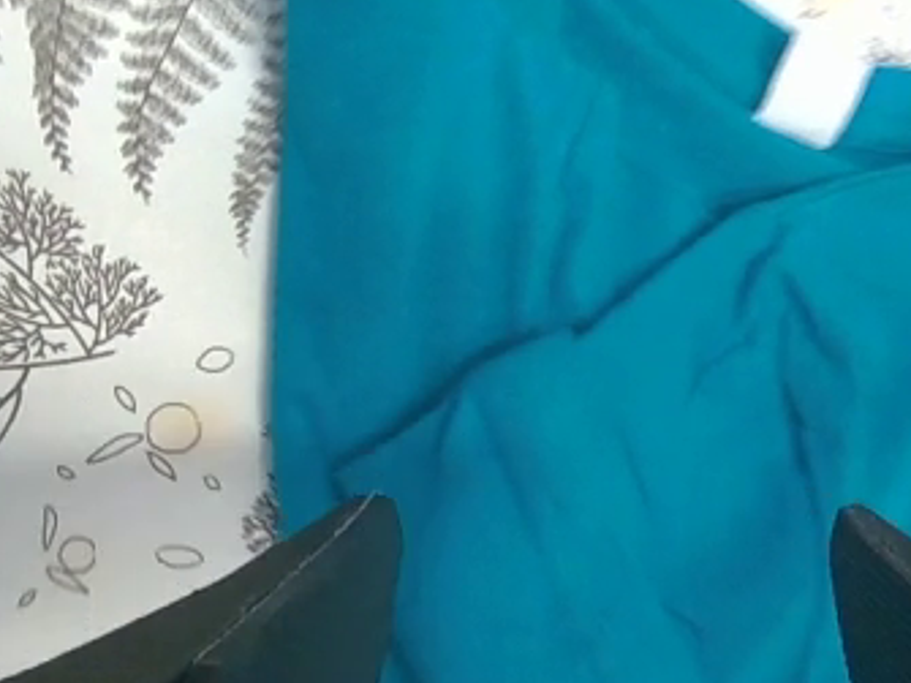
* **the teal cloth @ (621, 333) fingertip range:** 7.9 cm
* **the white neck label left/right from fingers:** right 4.9 cm
